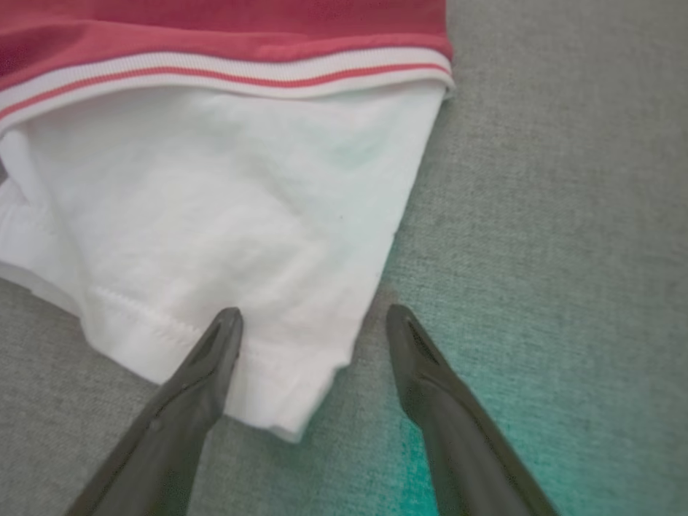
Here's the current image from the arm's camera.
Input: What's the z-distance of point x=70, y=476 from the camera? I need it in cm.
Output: Around 8.3 cm.
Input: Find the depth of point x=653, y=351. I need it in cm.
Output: It's about 10.4 cm away.
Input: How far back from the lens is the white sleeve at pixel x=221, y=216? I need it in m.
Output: Roughly 0.106 m from the viewpoint.
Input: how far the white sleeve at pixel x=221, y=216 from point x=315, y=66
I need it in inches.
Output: My estimate is 2.4 in.
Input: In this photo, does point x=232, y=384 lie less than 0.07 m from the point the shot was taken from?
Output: No
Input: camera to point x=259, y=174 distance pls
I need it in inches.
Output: 4.4 in, roughly.
